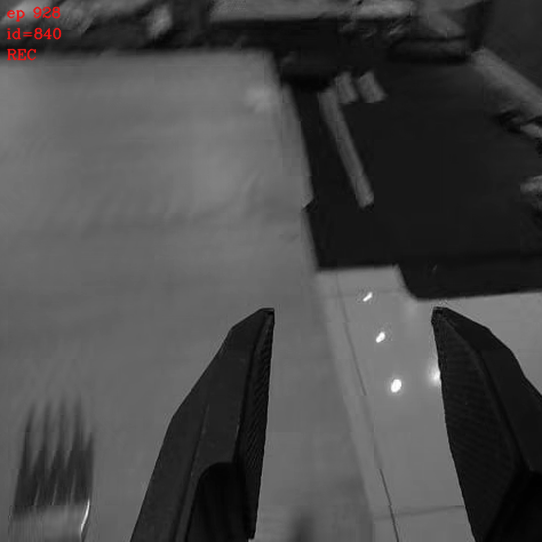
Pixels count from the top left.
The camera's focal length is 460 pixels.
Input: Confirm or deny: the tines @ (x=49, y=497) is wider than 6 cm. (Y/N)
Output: N.
